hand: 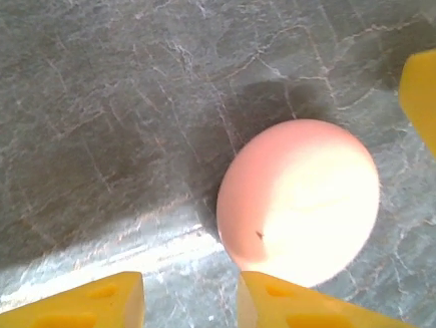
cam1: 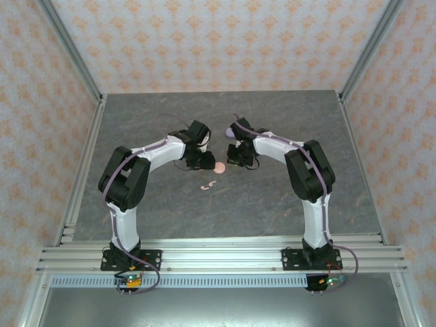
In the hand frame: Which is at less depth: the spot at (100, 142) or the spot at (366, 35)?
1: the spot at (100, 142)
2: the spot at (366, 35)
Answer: 1: the spot at (100, 142)
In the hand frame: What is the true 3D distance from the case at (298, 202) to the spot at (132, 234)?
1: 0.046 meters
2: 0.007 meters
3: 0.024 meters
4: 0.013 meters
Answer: 1: 0.046 meters
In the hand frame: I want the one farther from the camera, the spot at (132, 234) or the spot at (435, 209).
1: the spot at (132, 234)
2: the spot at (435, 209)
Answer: 2: the spot at (435, 209)
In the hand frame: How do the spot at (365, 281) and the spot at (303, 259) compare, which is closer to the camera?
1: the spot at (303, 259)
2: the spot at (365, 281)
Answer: 1: the spot at (303, 259)
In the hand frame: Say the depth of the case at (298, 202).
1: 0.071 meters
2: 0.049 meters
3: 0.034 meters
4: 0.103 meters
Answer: 4: 0.103 meters
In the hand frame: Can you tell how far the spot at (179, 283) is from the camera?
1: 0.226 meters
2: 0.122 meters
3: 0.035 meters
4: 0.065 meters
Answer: 2: 0.122 meters
